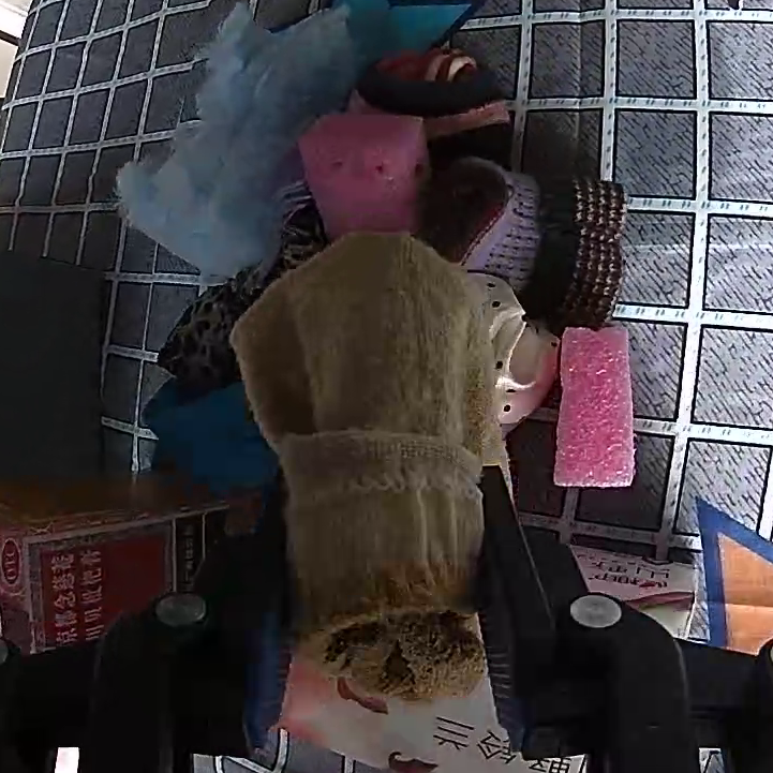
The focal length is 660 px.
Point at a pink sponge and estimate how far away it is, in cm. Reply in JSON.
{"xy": [593, 436], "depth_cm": 17.8}
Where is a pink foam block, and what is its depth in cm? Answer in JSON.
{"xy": [367, 165], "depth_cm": 23.2}
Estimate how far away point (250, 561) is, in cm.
8.9
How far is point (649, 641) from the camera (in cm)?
7.2
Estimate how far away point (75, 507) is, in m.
0.231
